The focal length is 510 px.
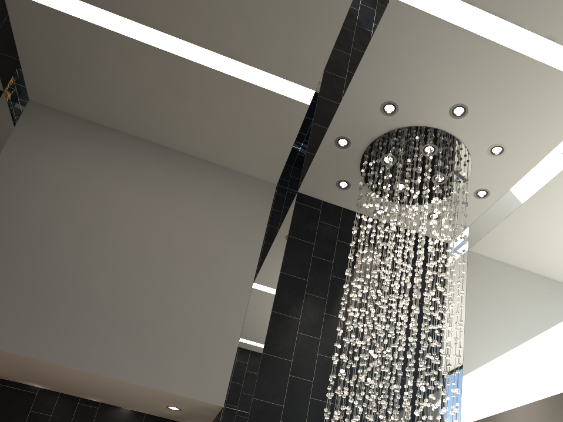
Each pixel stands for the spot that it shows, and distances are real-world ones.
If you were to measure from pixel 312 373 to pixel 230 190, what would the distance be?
2620mm

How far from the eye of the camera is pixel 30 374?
5.56 metres

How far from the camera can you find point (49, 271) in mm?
5607

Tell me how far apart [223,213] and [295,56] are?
2.06m

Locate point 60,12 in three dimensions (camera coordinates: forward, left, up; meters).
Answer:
(5.75, 2.21, 1.92)

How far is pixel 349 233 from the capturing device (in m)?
7.01

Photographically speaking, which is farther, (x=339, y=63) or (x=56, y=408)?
(x=56, y=408)

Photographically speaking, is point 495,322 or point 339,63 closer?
point 339,63

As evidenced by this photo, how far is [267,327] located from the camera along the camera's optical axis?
19.4 ft

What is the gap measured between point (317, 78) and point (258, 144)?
1.23 meters

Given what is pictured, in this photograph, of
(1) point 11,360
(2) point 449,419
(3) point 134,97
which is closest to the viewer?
(1) point 11,360

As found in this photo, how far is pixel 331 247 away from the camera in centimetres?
680

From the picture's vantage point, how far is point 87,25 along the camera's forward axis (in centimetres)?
580

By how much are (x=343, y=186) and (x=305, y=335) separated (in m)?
2.08

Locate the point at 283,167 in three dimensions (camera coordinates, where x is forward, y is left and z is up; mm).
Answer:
(6842, -27, 536)

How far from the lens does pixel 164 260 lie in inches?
238

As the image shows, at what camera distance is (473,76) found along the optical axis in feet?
17.6

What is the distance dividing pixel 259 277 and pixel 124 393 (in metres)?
2.11

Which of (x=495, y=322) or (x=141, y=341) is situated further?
(x=495, y=322)

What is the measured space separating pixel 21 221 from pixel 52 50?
1.88 metres

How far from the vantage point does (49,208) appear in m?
6.04

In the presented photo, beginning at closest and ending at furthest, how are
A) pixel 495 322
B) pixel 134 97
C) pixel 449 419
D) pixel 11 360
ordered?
1. pixel 11 360
2. pixel 449 419
3. pixel 134 97
4. pixel 495 322

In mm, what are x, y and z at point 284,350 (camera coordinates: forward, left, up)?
(5795, -36, -1615)
